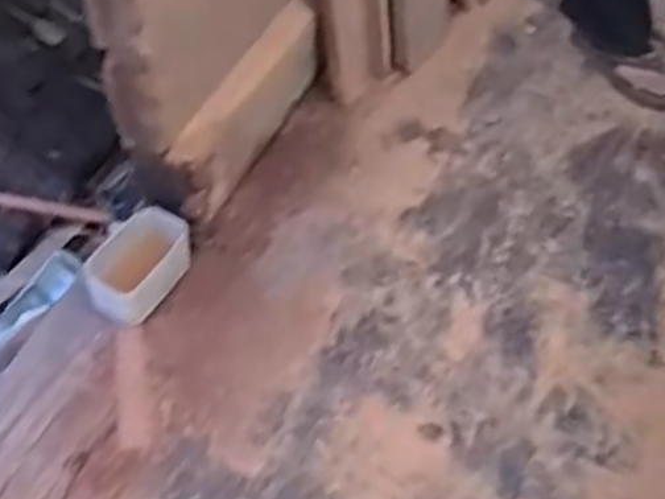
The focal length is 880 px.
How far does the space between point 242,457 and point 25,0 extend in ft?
3.55

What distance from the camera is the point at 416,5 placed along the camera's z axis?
5.903 feet

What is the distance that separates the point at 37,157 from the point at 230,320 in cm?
59.8

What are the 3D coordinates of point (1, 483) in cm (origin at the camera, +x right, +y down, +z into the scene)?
(-50.9, 35.9, 137.3)

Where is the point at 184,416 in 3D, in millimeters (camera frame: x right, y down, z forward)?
(-239, 267, 1439)

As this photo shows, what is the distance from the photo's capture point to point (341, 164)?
172.0cm

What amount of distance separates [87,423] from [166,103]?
523 mm

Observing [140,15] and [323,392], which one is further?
[323,392]

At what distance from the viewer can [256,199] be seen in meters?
1.65

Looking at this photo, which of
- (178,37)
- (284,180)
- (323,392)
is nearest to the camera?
(178,37)

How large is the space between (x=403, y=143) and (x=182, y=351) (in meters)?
0.62

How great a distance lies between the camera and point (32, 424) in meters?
1.42

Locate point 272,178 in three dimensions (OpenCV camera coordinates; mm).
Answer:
(-115, -135, 1679)

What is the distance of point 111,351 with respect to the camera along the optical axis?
1.48m

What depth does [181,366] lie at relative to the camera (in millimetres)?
1486

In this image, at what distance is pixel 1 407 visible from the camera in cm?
144.0

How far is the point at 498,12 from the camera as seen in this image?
77.39 inches

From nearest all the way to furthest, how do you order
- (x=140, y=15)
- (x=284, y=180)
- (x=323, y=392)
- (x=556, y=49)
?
(x=140, y=15)
(x=323, y=392)
(x=284, y=180)
(x=556, y=49)

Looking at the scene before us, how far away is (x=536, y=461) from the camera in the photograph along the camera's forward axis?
4.713 feet

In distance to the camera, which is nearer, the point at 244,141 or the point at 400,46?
the point at 244,141

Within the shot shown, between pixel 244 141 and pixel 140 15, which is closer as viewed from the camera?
pixel 140 15

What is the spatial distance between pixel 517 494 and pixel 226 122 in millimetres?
780

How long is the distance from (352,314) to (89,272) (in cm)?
45.7
